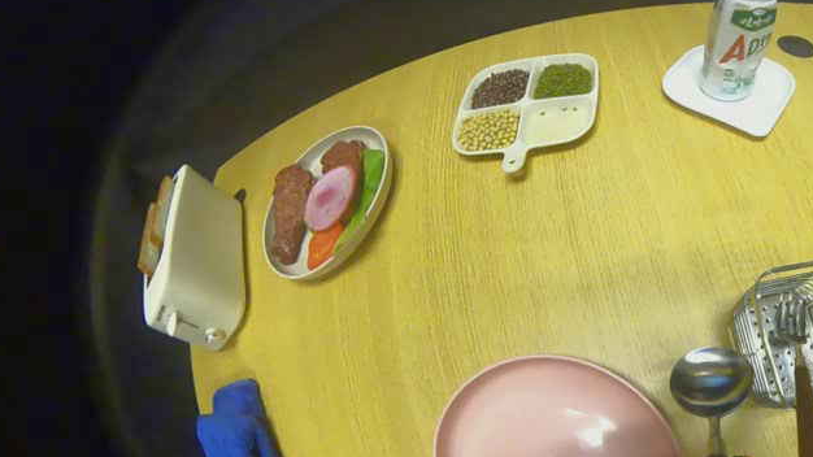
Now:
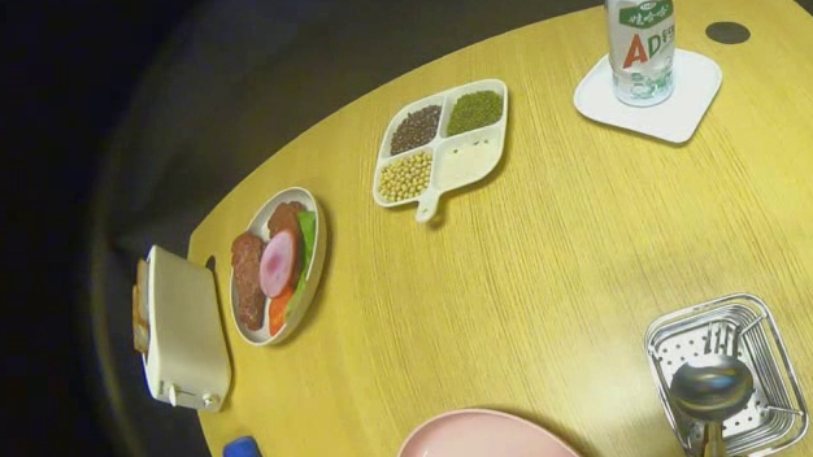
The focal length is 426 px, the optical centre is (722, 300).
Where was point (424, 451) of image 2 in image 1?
[478, 399]
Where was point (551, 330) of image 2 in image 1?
[630, 288]
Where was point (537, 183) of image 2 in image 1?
[623, 153]
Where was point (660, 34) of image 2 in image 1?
[760, 38]
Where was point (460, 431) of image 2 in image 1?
[525, 380]
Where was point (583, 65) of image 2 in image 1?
[668, 56]
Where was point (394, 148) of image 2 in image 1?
[476, 103]
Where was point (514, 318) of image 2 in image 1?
[594, 274]
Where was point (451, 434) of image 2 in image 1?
[514, 382]
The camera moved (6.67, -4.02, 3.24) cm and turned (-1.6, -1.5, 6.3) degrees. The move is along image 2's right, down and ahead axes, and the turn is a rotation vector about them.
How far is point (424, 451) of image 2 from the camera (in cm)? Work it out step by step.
In image 1: (478, 399)
Lens distortion: too large to triangulate
Estimated depth: about 25.7 cm
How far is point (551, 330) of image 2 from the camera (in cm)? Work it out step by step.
In image 1: (630, 288)
Lens distortion: too large to triangulate
Estimated depth: about 31.5 cm
